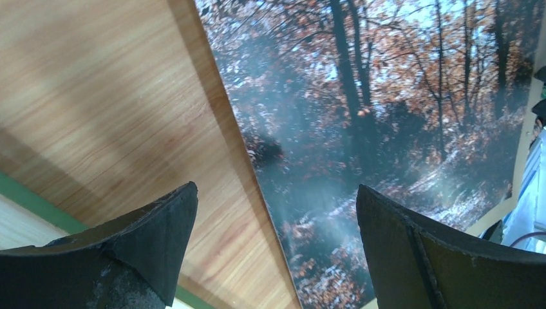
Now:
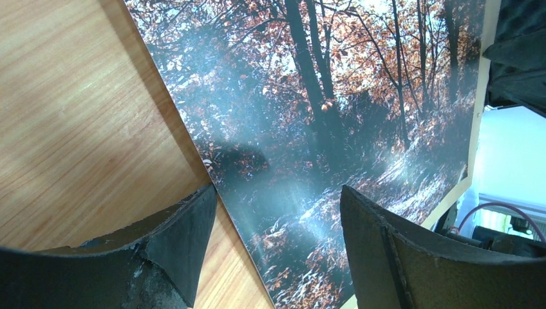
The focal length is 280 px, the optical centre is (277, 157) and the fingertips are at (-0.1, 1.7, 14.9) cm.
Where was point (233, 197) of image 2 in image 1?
[270, 186]
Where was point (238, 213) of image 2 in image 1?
[272, 201]
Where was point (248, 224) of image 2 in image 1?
[281, 213]
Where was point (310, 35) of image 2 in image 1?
[353, 46]
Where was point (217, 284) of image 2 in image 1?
[243, 259]
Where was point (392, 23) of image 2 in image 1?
[436, 37]
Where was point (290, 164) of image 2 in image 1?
[324, 163]
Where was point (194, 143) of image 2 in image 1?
[242, 135]
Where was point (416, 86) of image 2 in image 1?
[457, 99]
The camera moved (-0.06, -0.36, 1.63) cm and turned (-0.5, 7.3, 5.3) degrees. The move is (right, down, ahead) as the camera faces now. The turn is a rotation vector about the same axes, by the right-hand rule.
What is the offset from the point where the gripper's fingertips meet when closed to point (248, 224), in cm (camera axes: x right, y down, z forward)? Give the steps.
In image 1: (281, 213)
Lens distortion: small
Without the rotation = (281, 213) rotated by (0.5, -7.3, -5.3) degrees = (250, 212)
Shift in y = 212 - 224 = -12 px
Pixels from centre = 212 - 157 = 55 px
Depth = (focal length · move down - pixels from centre · move ahead) / shift = (280 · (-0.36) - 55 · 1.63) / (-12) = (-100.8 - 89.65) / (-12) = -190.45 / (-12) = 15.9 cm
Right of the camera = (x - centre x) · depth / focal length = (248 - 277) · 15.9 / 280 = -1.6 cm
Down from the camera = (y - centre y) · depth / focal length = (224 - 157) · 15.9 / 280 = 3.8 cm
Offset = (right, down, depth) - fingertips = (-1.6, 3.8, 15.9) - (-0.1, 1.7, 14.9) = (-1.5, 2.1, 1.0) cm
Between the fingers? no
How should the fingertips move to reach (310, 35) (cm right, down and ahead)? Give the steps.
In image 1: (353, 46)
Lens distortion: small
Without the rotation = (353, 46) rotated by (0.5, -7.3, -5.3) degrees = (306, 41)
Shift in y = 41 - 35 = 6 px, too small to triangulate
Estimated depth ≈ 15.5 cm
Right of the camera = (x - centre x) · depth / focal length = (310 - 277) · 15.5 / 280 = 1.8 cm
Down from the camera = (y - centre y) · depth / focal length = (35 - 157) · 15.5 / 280 = -6.8 cm
Offset = (right, down, depth) - fingertips = (1.8, -6.8, 15.5) - (-0.1, 1.7, 14.9) = (1.9, -8.5, 0.6) cm
Between the fingers? no
